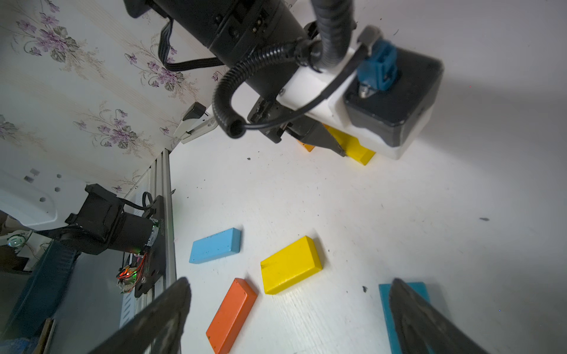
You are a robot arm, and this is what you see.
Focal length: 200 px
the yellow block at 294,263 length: 2.4 in.
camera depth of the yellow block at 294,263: 7.5 in.
